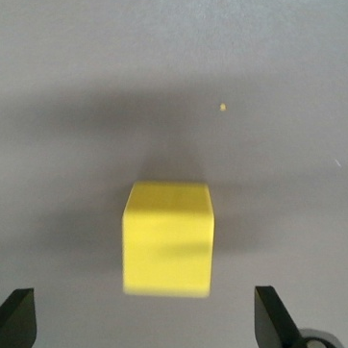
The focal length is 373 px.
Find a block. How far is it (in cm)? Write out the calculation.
Pixel: (167, 237)
Endpoints: (122, 239), (213, 239)
Size in the image = 213 - 122 = 91 px
Physical size ≈ 5.0 cm
Depth = focal length · physical size / size in the image = 373 · 5.0 / 91 = 20.5 cm
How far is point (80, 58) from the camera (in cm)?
22.6
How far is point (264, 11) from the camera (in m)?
0.21
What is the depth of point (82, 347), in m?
0.29
